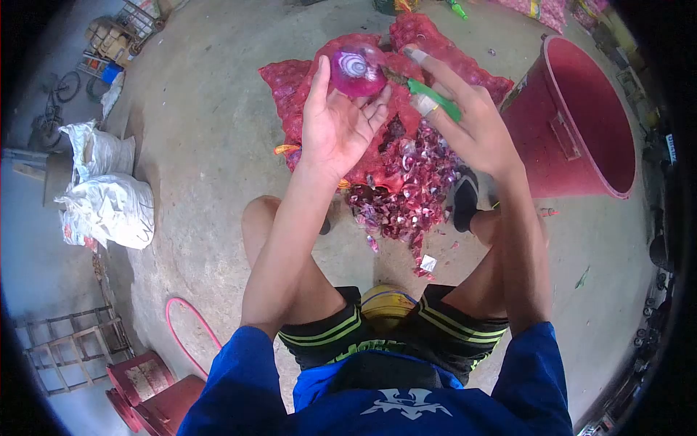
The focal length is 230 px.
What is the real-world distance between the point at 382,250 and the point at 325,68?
2.252ft

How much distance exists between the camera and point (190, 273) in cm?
99.2

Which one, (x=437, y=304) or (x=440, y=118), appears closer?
(x=440, y=118)

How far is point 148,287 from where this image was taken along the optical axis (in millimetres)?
1076

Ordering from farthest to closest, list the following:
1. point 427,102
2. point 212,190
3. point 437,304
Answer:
1. point 212,190
2. point 437,304
3. point 427,102

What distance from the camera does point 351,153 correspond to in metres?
0.272

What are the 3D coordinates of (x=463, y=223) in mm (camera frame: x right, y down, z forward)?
(441, 16, 717)

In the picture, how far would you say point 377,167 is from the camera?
0.699 m

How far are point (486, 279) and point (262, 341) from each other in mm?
361

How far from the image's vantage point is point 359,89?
22.5 cm

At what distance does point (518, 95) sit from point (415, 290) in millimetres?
748

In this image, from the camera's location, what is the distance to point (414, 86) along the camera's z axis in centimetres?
20.3

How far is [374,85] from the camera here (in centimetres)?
22.0

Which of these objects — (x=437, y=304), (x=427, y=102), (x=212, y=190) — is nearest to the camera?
(x=427, y=102)

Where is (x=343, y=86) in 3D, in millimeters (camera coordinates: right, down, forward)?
(4, -151, 224)

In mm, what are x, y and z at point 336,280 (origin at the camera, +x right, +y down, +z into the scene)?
(-16, 241, 855)

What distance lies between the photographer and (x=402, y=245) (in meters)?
0.784

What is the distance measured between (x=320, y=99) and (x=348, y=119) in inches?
2.55

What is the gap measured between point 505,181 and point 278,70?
0.871 m

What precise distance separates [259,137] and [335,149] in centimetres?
79.7

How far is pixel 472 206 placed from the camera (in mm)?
685
